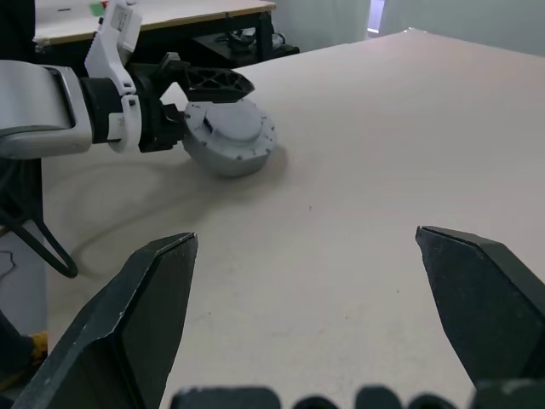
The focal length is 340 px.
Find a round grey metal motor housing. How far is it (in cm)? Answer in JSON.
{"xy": [230, 138], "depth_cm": 28.9}
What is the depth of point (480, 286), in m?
0.073
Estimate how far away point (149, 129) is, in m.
0.257
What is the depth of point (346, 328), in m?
0.195
